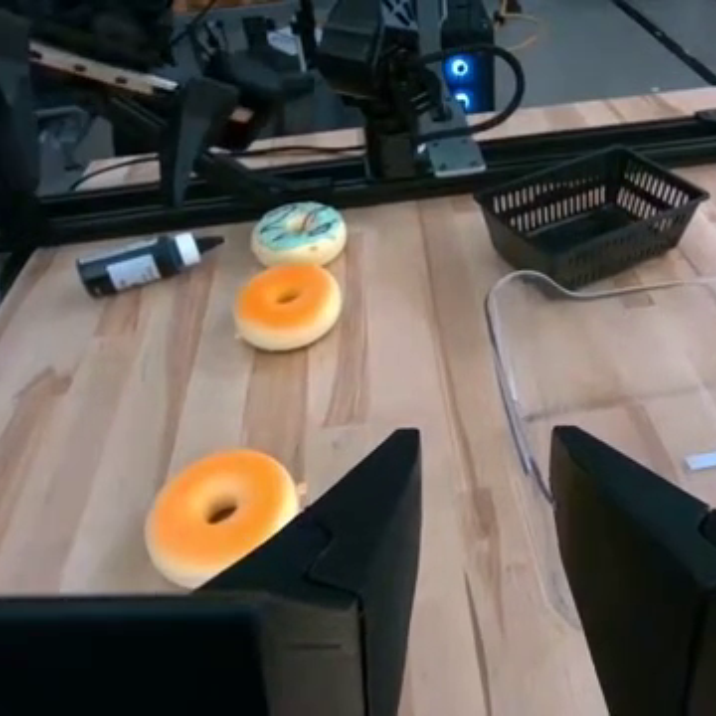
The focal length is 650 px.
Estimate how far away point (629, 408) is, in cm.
41.8
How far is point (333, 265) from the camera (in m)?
0.56
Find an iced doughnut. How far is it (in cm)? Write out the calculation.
Pixel: (297, 235)
Edges: (253, 234), (345, 234)
Size in the image = 345 - 253 = 92 px
Actual size ≈ 7.8 cm
Depth = focal length · actual size / size in the image = 650 · 7.8 / 92 = 55.1 cm
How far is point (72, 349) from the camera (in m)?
0.51
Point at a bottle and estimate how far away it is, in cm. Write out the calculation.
Pixel: (152, 259)
Edges: (83, 280), (220, 241)
Size in the image = √((220 - 83)² + (280 - 241)²) = 142 px
Actual size ≈ 11.9 cm
Depth = focal length · actual size / size in the image = 650 · 11.9 / 142 = 54.5 cm
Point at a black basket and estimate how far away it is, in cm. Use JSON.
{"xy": [593, 215], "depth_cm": 58.2}
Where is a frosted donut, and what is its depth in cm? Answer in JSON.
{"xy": [227, 504], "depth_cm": 36.2}
